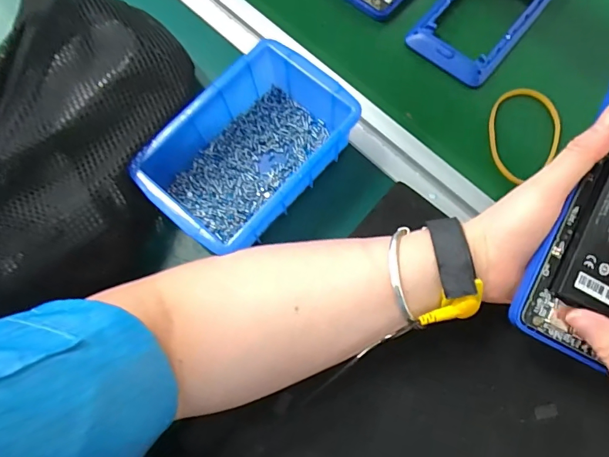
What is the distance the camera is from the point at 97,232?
29.2 cm

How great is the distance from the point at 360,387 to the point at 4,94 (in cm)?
31.9

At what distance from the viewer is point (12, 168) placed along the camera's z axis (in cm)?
29.0

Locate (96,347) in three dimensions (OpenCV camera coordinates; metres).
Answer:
(-0.100, 0.057, 0.209)

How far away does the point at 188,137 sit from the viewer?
0.321 meters

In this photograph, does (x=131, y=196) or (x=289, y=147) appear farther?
(x=289, y=147)

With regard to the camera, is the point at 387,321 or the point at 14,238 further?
the point at 14,238

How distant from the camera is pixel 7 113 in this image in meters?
0.299

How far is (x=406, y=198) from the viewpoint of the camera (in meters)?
0.326

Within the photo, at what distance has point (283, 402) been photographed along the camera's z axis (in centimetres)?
28.9

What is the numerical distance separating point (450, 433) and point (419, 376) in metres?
0.042

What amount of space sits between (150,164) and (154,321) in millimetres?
121

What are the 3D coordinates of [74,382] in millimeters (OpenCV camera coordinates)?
(-100, 67, 190)

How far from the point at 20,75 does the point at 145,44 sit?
87 millimetres

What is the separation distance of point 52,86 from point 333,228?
23.1 centimetres

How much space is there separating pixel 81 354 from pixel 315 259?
132mm

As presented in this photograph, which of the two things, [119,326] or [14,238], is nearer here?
[119,326]

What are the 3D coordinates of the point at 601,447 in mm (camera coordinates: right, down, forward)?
(192, 142, 264)

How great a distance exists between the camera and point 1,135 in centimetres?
29.4

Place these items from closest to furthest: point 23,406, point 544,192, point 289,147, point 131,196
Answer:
1. point 23,406
2. point 544,192
3. point 131,196
4. point 289,147

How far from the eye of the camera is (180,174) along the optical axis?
342 mm

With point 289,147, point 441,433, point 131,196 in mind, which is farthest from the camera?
point 289,147

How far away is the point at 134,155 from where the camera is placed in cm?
29.7
